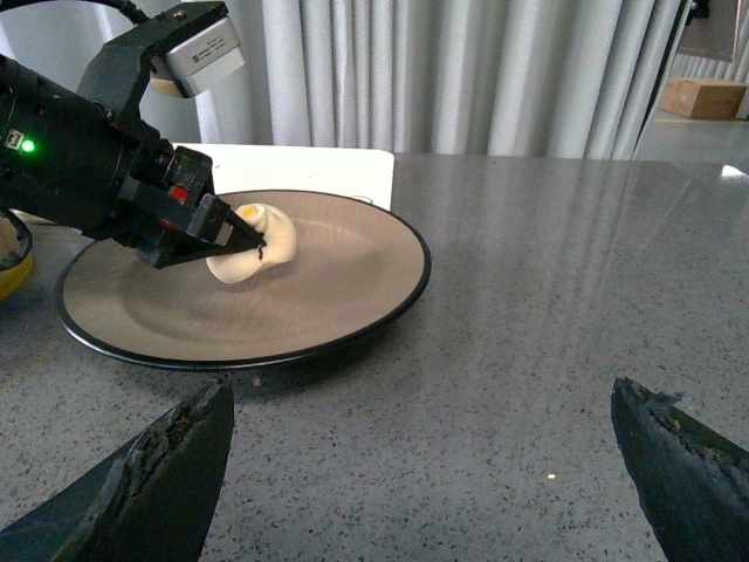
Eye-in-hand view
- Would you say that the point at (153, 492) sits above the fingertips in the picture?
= no
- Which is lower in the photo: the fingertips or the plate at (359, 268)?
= the fingertips
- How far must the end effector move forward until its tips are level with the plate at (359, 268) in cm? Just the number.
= 22
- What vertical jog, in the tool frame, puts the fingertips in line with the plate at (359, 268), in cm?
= down: 9
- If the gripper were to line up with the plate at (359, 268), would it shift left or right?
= left
